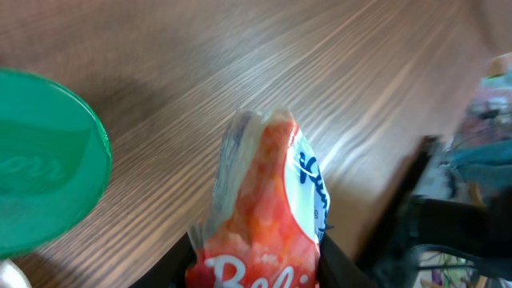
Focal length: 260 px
[request] Which of the packet at (257, 238) or the green disc would come nearer the other if slid rightward in the camera's view?
Options: the packet | the green disc
[reply] the green disc
[request] Shifting the green disc which way, left or right in the camera view, would widen the horizontal gap between it and the packet at (257, 238)?
Options: right | left
[reply] left
